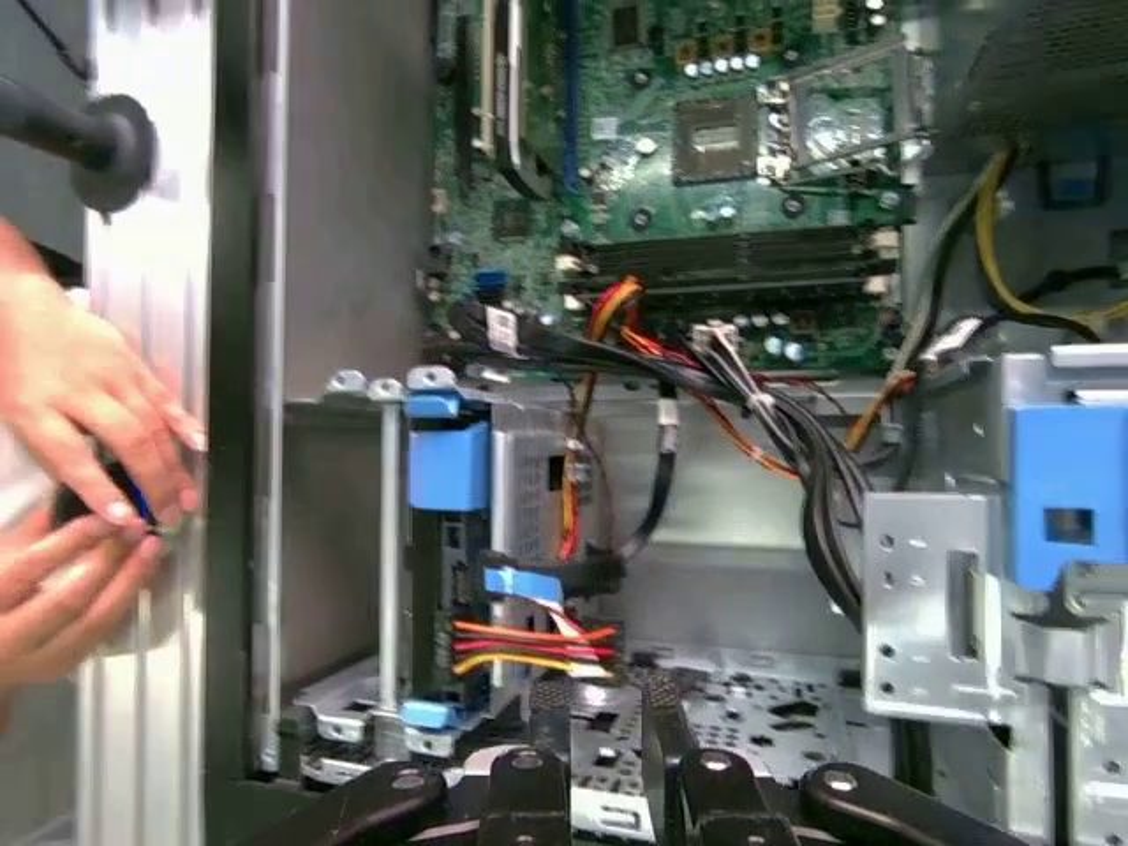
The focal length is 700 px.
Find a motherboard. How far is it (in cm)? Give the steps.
Position in the image: (698, 148)
Edge pixels: (436, 159), (910, 190)
Size in pixels = sqrt((910 - 436)^2 + (190 - 159)^2) = 475 px
Real size ≈ 24.8 cm
Depth = focal length * real size / size in pixels = 700 * 24.8 / 475 = 36.5 cm
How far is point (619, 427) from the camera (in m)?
0.38
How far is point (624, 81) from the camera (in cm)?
36.4
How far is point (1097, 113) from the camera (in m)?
0.27
